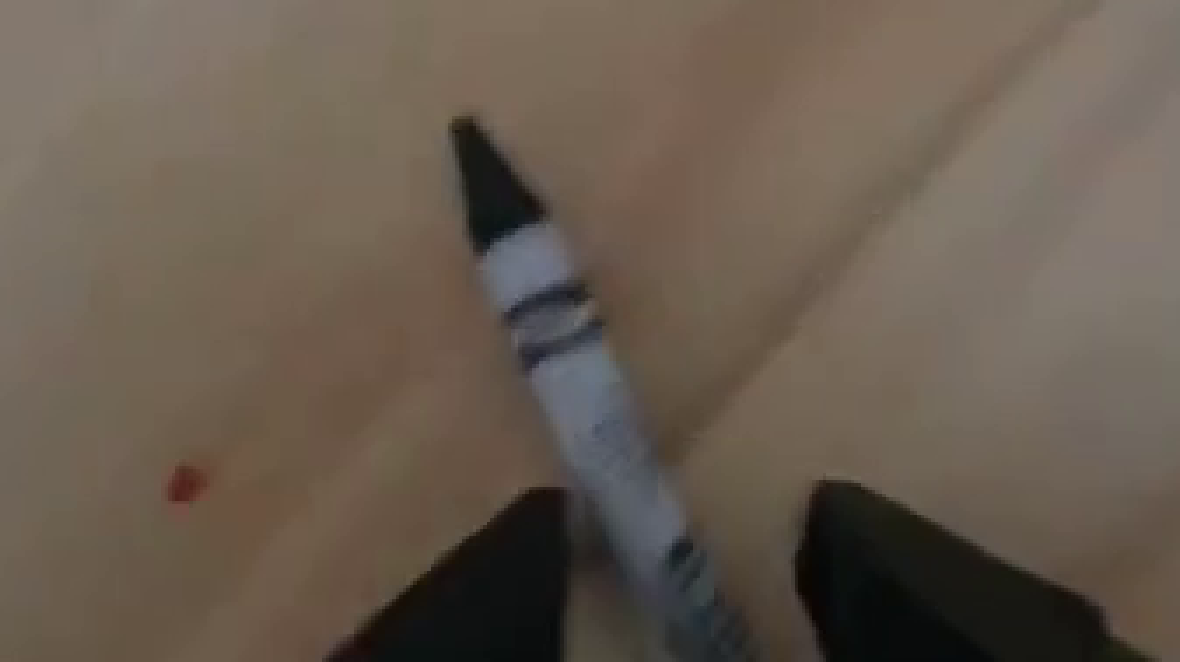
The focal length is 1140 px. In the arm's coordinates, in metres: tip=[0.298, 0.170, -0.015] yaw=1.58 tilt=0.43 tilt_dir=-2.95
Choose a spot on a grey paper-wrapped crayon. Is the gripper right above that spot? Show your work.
Grey paper-wrapped crayon: pixel (621, 467)
Where the gripper would land: (715, 548)
Error right in the image ≈ -0.008 m
Error up in the image ≈ 0.008 m
Image right, in the arm's axes = (cos(yaw), sin(yaw)) = (cos(1.58), sin(1.58)) = (-0.009, 1.000)
Image up, in the arm's axes = (-sin(yaw), cos(yaw)) = (-1.000, -0.009)
Move = error right × image right + error up × image up = -0.008 × (-0.009, 1.000) + 0.008 × (-1.000, -0.009) = (-0.008, -0.008) m
Target = tip + move = (0.298, 0.170) + (-0.008, -0.008) = (0.290, 0.162) m
Distance to move = √((-0.008)² + (-0.008)²) = 0.011 m
Lined up (within 0.02 m)? 0.011 < 0.02, so yes
